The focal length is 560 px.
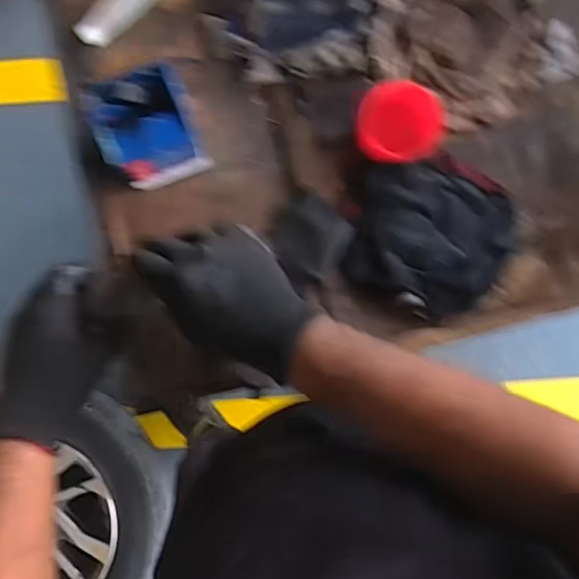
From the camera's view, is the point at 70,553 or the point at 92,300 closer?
the point at 92,300

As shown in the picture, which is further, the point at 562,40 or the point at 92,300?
the point at 562,40

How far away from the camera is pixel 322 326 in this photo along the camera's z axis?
1.318 ft

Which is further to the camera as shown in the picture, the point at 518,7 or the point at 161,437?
the point at 161,437

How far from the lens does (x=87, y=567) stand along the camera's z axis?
117.4cm

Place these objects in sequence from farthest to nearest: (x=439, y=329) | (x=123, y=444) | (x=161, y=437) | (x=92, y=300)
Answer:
1. (x=161, y=437)
2. (x=123, y=444)
3. (x=439, y=329)
4. (x=92, y=300)

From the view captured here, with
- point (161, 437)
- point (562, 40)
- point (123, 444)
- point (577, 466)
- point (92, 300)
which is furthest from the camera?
point (161, 437)

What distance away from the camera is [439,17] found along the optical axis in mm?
563

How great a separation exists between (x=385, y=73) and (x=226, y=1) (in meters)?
0.18

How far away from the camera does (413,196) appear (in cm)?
54.1

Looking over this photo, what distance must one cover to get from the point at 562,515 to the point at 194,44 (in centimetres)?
52.1

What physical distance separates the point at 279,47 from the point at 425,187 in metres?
0.20

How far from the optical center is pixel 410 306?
52.7cm

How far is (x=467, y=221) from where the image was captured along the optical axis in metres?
0.54

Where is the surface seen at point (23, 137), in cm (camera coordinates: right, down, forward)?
(-88.1, -50.3, 180.5)

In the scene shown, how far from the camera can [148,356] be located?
0.54m

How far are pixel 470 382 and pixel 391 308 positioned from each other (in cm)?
17.9

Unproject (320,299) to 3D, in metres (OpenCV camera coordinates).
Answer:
(0.030, 0.009, 0.550)

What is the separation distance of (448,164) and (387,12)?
0.17 meters

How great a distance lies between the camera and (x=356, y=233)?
544 mm

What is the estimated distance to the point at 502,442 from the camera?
0.34 m

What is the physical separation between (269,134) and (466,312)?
261 millimetres

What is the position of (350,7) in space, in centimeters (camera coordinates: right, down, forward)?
(6.0, -28.0, 56.0)
